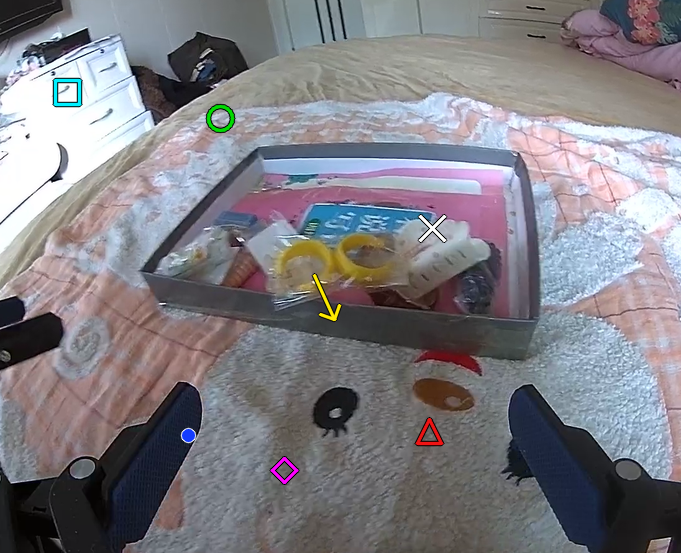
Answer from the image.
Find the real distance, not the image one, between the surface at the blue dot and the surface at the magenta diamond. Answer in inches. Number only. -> 4.2
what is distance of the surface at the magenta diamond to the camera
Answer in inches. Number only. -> 7.3
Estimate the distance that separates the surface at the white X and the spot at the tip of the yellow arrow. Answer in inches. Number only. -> 3.5
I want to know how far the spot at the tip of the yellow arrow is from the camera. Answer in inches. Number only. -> 9.7
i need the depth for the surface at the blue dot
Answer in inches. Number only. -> 3.8
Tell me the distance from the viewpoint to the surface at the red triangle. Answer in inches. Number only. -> 7.6
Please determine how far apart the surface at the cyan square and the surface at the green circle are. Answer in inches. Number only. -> 39.9
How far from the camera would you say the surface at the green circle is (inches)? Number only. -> 28.0
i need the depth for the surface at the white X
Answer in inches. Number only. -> 9.8
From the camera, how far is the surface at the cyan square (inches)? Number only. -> 43.2
